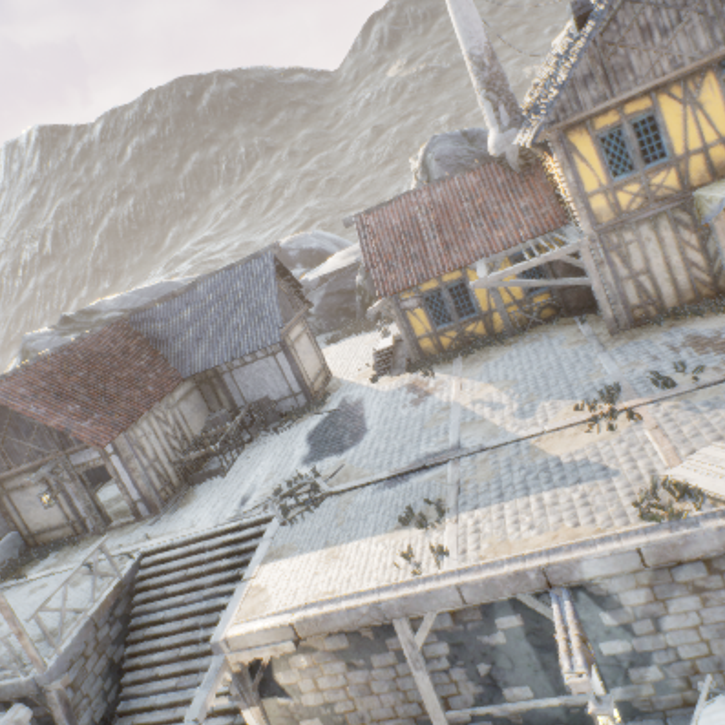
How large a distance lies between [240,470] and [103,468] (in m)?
8.74

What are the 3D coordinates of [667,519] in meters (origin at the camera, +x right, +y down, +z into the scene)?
(4.62, 2.35, 9.44)

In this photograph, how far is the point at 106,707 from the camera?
14.2 meters

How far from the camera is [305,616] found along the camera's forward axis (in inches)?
431

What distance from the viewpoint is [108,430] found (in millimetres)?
17636

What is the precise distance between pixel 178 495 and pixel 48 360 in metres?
6.50

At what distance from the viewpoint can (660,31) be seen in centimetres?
1388

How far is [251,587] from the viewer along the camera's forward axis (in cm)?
1275

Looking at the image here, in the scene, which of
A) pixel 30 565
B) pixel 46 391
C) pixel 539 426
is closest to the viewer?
pixel 539 426

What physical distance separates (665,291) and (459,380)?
6.21 metres

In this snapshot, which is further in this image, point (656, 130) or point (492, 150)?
point (492, 150)

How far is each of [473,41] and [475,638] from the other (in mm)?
17639

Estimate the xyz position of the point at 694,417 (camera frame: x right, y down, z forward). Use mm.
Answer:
(6369, 1003, 11805)

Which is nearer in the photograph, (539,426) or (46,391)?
(539,426)

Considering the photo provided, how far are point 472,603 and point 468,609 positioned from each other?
1.06ft

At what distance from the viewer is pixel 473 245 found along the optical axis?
19645 mm

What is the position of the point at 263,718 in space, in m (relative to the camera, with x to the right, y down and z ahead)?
(-1.95, 6.82, 11.76)

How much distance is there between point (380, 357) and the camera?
22723 mm

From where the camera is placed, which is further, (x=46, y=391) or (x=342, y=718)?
(x=46, y=391)

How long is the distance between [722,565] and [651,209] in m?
9.61

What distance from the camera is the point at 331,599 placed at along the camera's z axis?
11.1 m

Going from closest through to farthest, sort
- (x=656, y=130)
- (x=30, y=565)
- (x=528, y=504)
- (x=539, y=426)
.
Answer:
1. (x=528, y=504)
2. (x=539, y=426)
3. (x=656, y=130)
4. (x=30, y=565)

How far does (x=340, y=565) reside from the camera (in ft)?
39.9
